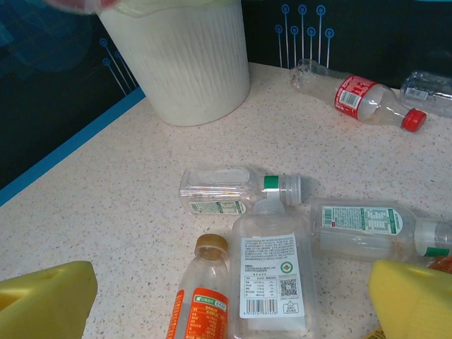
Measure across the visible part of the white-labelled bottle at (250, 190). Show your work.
True size ~ 15.9 cm
Opposite edges: (179, 190), (301, 190)
Size in pixels = 301 - 179 = 122 px
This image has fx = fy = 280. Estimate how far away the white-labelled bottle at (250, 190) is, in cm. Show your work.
Depth = focal length * true size / size in pixels = 280 * 15.9 / 122 = 36.5 cm
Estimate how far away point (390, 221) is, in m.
0.278
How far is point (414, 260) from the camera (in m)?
0.292
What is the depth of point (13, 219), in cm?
49.7
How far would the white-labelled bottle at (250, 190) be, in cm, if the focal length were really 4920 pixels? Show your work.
Depth = focal length * true size / size in pixels = 4920 * 15.9 / 122 = 641.2 cm
